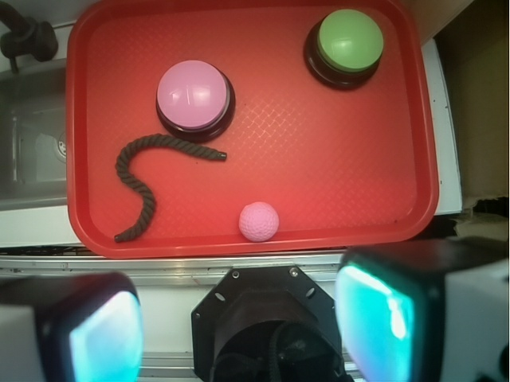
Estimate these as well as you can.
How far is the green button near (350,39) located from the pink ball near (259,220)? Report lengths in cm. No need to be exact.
Straight line: 22 cm.
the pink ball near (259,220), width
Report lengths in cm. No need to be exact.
About 4 cm, judging by the image.
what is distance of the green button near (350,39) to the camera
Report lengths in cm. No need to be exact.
About 27 cm from the camera.
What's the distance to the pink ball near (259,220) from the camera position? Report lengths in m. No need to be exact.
It's 0.27 m away.
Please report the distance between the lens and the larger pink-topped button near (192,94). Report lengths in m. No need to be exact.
I'd say 0.26 m.
